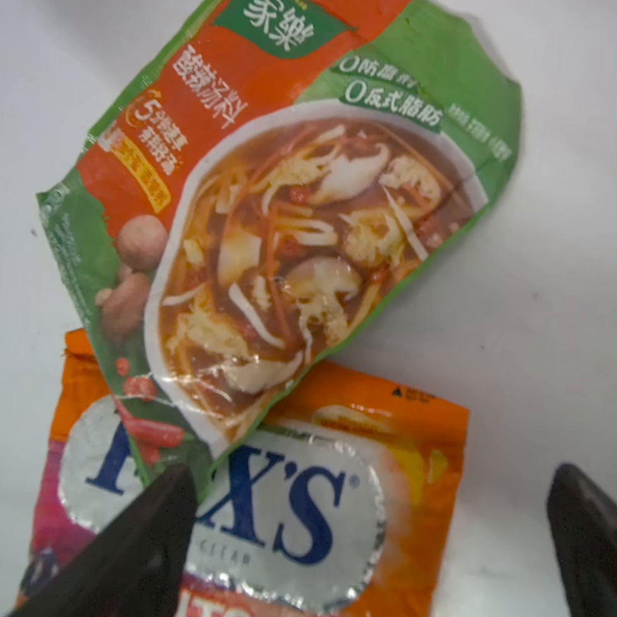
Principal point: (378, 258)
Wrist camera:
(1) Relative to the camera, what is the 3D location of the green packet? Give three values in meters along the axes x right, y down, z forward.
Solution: [-0.019, -0.027, 0.126]
